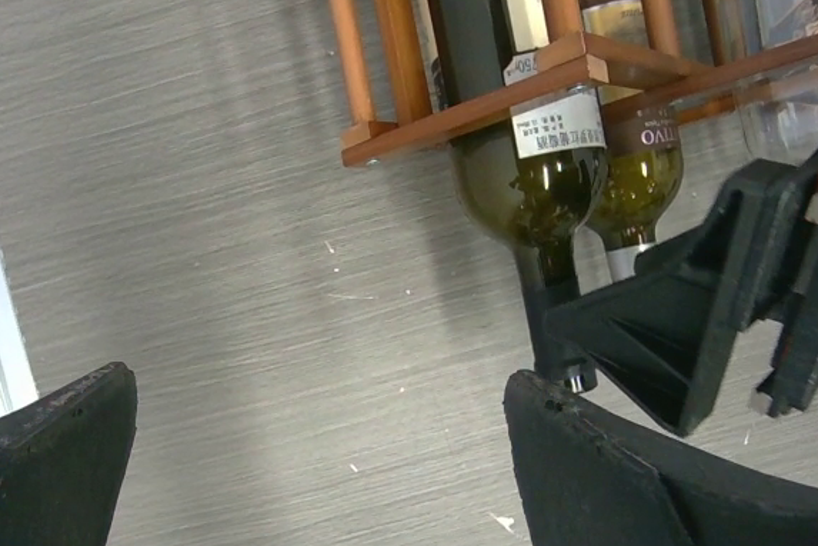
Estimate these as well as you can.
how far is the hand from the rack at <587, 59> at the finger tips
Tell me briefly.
It's 16.1 centimeters.
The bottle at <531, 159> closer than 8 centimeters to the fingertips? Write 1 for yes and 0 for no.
0
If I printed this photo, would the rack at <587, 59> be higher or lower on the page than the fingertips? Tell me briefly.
The rack at <587, 59> is higher in the photo.
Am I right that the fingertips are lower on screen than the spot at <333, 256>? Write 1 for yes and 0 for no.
1.
